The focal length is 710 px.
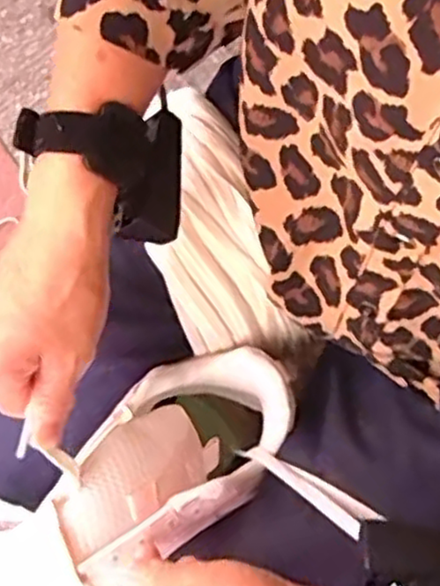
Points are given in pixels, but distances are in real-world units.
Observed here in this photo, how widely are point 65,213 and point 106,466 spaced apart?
0.164 m

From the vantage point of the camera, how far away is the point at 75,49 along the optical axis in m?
0.325

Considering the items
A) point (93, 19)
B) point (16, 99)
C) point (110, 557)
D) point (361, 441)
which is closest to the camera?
point (93, 19)

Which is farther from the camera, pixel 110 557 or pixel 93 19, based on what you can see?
pixel 110 557

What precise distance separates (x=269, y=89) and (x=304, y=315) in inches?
5.86

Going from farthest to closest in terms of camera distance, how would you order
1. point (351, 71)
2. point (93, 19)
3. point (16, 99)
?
point (16, 99)
point (93, 19)
point (351, 71)

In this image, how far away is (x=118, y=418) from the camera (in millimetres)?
418

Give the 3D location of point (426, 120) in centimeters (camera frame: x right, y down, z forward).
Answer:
(7.1, -6.0, 24.2)

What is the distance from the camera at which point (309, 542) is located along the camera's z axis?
1.391ft

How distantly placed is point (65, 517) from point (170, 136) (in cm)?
21.8

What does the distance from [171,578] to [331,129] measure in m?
0.222

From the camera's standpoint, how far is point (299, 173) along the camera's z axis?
364 mm

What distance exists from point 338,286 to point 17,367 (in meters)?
0.176

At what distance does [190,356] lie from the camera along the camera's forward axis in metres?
0.472

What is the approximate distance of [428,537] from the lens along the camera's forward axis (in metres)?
0.342

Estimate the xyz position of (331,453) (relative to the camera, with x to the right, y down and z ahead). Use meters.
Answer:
(0.066, 0.095, 0.433)

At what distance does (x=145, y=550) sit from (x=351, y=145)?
245mm

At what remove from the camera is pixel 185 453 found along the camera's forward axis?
442 millimetres

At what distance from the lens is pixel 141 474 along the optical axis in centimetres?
42.2

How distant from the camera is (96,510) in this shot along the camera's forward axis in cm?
40.5

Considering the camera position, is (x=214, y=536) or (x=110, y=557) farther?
(x=214, y=536)

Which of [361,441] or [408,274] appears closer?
[408,274]

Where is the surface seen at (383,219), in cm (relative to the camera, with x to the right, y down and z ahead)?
(7.4, -3.4, 32.0)
